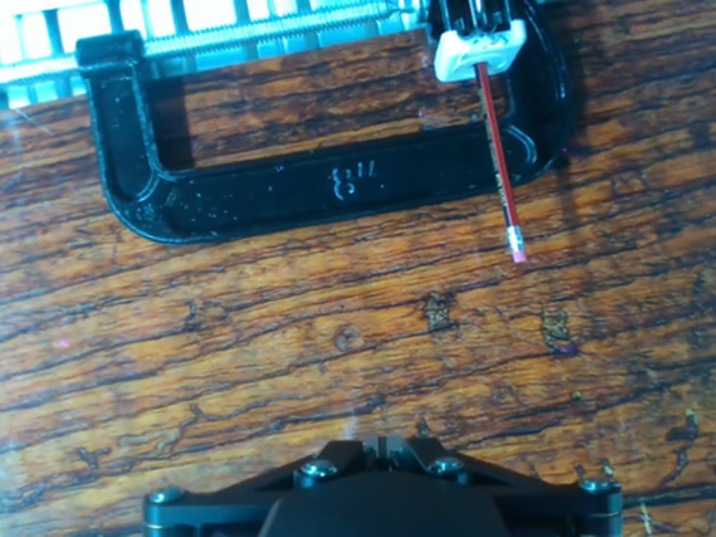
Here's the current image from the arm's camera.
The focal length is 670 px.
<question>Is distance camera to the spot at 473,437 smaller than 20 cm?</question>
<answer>no</answer>
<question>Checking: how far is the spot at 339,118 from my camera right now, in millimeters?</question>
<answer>434 mm</answer>
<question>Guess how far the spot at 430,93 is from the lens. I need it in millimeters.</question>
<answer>435 mm</answer>
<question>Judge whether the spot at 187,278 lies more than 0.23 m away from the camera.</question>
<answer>yes</answer>
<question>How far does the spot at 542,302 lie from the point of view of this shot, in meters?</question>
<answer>0.426 m</answer>
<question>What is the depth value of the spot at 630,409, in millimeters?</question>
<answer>421 mm</answer>
